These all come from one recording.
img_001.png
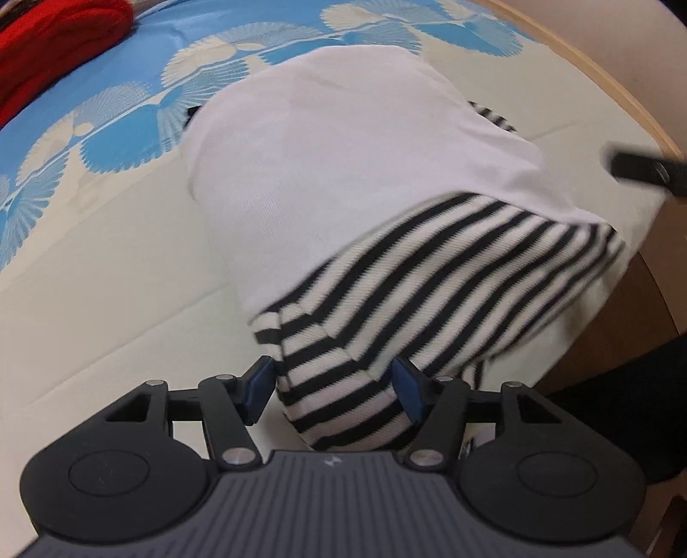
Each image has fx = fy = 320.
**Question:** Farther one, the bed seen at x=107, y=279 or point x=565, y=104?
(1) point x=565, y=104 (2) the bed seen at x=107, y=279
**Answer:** (1)

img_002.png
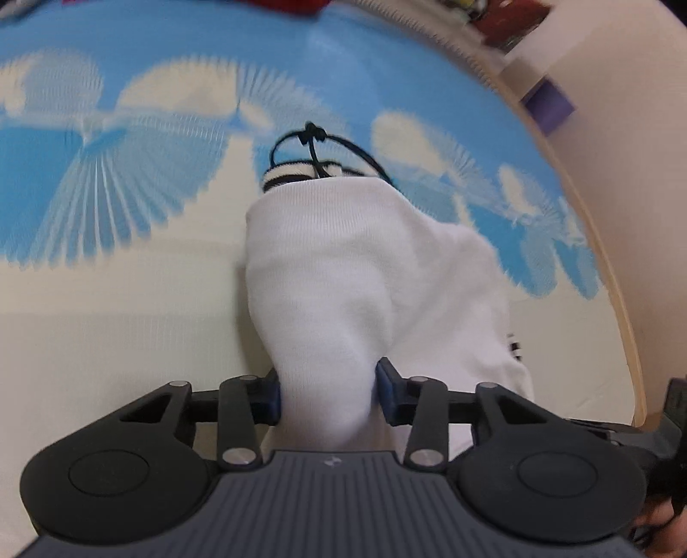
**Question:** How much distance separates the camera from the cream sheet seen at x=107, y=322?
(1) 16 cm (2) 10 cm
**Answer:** (1)

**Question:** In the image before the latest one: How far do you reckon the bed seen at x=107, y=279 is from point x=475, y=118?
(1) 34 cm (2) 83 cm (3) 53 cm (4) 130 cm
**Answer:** (1)

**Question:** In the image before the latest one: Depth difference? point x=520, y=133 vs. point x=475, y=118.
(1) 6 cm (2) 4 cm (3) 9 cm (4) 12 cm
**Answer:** (4)

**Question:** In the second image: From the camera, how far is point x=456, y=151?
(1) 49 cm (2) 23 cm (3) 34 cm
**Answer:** (1)

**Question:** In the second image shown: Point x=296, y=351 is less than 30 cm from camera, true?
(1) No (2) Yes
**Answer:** (2)

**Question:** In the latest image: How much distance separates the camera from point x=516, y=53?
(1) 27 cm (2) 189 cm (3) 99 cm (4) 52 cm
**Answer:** (3)

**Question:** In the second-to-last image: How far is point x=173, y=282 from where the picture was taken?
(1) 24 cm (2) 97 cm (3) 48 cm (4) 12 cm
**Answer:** (1)

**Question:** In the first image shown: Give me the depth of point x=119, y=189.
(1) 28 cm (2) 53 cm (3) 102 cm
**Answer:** (1)

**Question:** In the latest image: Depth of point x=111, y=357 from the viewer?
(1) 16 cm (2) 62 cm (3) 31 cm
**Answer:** (1)

